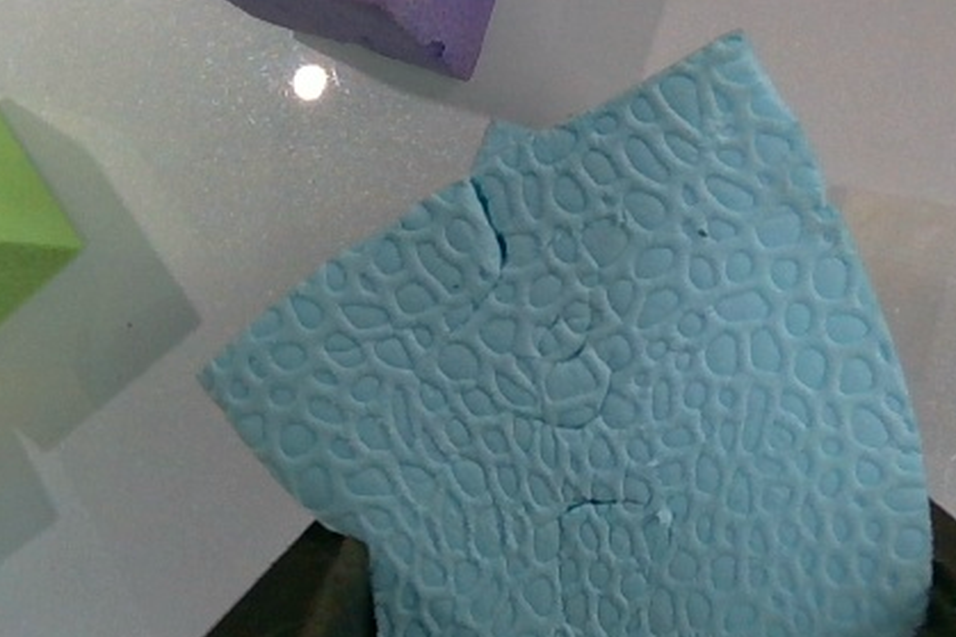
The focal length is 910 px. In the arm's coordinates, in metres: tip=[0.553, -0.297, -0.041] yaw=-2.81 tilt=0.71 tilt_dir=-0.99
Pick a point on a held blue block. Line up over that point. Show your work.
Held blue block: at (605, 469)
Where the gripper would land: (612, 488)
Gap right in the image ≈ 0.002 m
Gap up in the image ≈ 0.003 m
Image right, in the arm's axes = (cos(yaw), sin(yaw)) = (cos(-2.81), sin(-2.81)) = (-0.946, -0.326)
Image up, in the arm's axes = (-sin(yaw), cos(yaw)) = (0.326, -0.946)
Move = gap right × image right + gap up × image up = 0.002 × (-0.946, -0.326) + 0.003 × (0.326, -0.946) = (-0.001, -0.003) m
Goal = tip + move = (0.553, -0.297) + (-0.001, -0.003) = (0.552, -0.300) m
Distance to move = √((-0.001)² + (-0.003)²) = 0.003 m
Lined up to begin with (within 0.02 m)? 0.003 < 0.02, so yes
